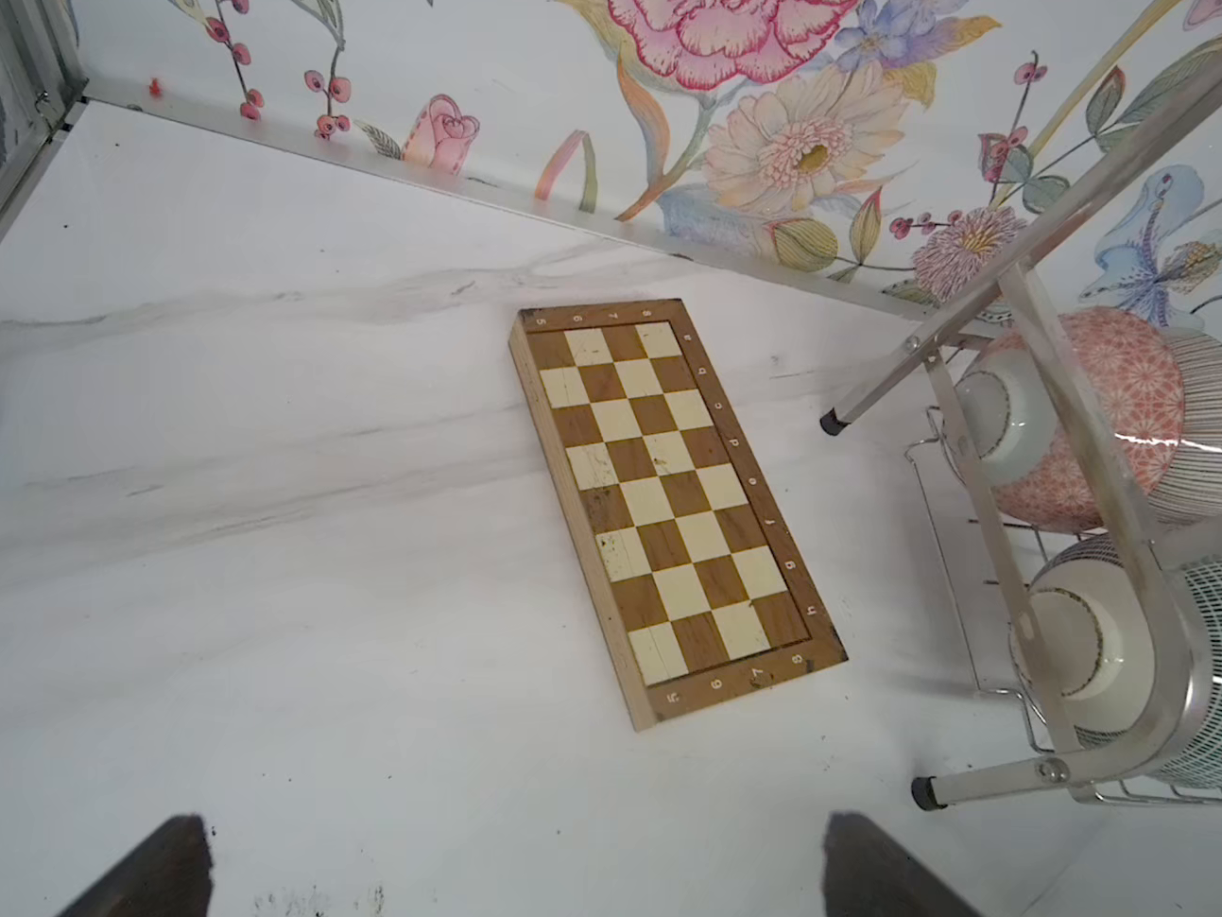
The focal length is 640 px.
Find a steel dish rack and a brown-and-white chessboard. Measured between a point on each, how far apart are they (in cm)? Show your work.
Steel dish rack: pixel (1133, 571), depth ≈ 25.9 cm
Brown-and-white chessboard: pixel (675, 502), depth ≈ 36.2 cm
Offset across the image ≈ 16.3 cm
Depth offset = 36.2 − 25.9 = 10.3 cm
Total distance = √(offset across the image² + depth offset²) = √(16.3² + 10.3²) = 19.3 cm
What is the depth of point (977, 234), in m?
0.534
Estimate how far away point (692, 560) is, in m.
0.348
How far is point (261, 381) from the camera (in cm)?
37.0
